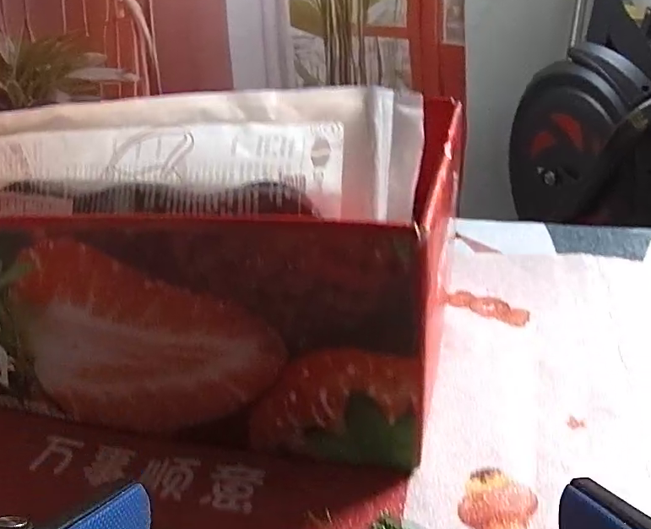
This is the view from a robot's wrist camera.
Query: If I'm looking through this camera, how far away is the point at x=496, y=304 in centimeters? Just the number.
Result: 43.6
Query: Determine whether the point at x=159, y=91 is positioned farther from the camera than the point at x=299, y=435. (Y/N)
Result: Y.
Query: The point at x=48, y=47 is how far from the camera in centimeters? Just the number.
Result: 84.0
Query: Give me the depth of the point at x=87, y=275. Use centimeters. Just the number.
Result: 28.9
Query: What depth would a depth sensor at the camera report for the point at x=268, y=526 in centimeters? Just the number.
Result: 27.5
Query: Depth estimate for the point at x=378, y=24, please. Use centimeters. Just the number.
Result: 96.4
